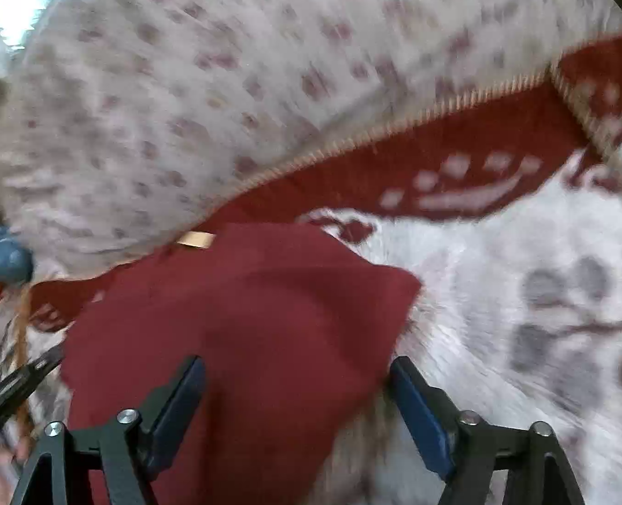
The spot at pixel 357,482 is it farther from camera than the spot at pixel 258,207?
Nope.
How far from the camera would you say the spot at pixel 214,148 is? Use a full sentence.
The spot at pixel 214,148 appears at a camera distance of 28.7 cm.
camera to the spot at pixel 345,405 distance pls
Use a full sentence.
The range from the camera to the spot at pixel 345,405 is 10.8 cm.
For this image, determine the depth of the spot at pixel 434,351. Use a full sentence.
In this image, the depth of the spot at pixel 434,351 is roughly 11.3 cm.
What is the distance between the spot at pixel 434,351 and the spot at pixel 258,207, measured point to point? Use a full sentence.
The estimated distance from the spot at pixel 258,207 to the spot at pixel 434,351 is 22.1 cm.
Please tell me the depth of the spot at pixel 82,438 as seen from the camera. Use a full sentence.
By my estimate, the spot at pixel 82,438 is 5.0 cm from the camera.
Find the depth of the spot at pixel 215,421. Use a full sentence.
In camera coordinates, the spot at pixel 215,421 has a depth of 11.2 cm.
